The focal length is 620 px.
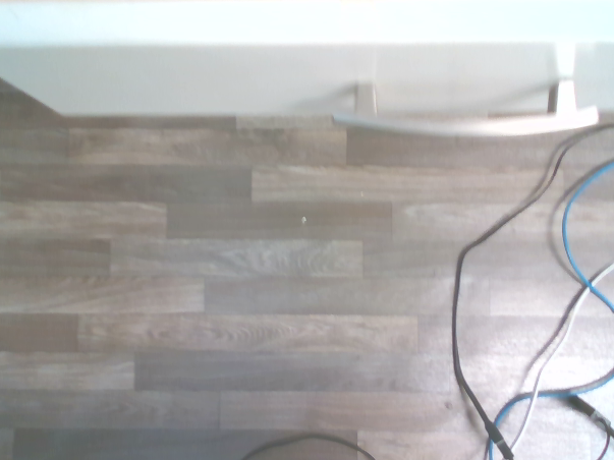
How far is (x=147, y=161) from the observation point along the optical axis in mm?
1078

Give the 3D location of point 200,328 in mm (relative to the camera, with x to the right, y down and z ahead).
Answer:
(-184, 169, 1061)

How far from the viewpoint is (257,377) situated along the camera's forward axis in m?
1.05

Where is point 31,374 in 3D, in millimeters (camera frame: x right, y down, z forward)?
(-472, 247, 1064)

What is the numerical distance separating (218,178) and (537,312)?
0.59 metres

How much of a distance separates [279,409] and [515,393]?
396mm

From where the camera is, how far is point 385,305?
41.66 inches

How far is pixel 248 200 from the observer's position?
1072 mm

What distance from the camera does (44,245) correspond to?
3.523ft

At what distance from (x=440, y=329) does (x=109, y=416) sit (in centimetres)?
58.2

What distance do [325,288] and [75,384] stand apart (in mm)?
456

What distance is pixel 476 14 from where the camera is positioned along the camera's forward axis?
0.26 m

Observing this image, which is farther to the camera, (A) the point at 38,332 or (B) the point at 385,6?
(A) the point at 38,332

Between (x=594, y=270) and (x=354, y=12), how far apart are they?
934mm

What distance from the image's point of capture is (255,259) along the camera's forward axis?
3.498 ft

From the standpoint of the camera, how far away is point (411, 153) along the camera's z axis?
107.2 centimetres

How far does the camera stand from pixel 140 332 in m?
1.06

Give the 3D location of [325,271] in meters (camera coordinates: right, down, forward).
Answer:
(0.032, 0.071, 1.063)

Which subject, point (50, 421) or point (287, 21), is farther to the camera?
point (50, 421)

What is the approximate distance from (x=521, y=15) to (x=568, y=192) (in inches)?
34.57
